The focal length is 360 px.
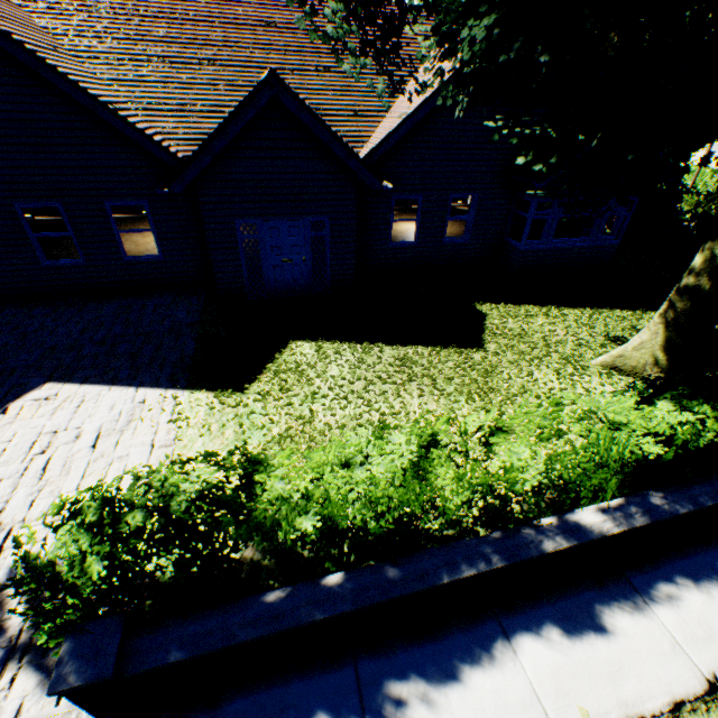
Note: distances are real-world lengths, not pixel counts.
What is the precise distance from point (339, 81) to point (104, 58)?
6421 mm

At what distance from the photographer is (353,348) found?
8.51 meters

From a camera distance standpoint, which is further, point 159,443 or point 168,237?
point 168,237

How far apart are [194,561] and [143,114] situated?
36.7 feet

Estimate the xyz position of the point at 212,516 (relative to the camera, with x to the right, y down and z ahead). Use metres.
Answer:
(-1.33, 1.43, 3.26)

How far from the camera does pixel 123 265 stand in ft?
34.2

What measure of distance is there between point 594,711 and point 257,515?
3694 millimetres

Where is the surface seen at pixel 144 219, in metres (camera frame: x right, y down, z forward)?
(-10.59, -6.89, 17.70)

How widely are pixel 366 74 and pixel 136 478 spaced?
514 inches

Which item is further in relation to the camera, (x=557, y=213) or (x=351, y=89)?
(x=557, y=213)

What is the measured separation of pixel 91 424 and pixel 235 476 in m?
3.01

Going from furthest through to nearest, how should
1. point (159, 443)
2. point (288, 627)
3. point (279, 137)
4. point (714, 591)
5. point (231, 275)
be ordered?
point (231, 275) → point (279, 137) → point (159, 443) → point (714, 591) → point (288, 627)

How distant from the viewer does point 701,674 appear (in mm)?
3654

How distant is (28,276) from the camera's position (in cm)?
995

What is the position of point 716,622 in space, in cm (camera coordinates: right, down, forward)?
(402, 296, 404)

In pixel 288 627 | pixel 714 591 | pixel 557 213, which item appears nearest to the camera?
pixel 288 627

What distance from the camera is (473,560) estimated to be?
3.81 m

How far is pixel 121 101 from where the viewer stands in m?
9.27

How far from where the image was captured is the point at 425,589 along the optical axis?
12.0 ft

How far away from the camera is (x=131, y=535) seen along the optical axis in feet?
9.95

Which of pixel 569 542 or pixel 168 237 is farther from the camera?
pixel 168 237

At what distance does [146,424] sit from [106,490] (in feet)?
10.7

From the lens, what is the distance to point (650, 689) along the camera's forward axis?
3549 millimetres
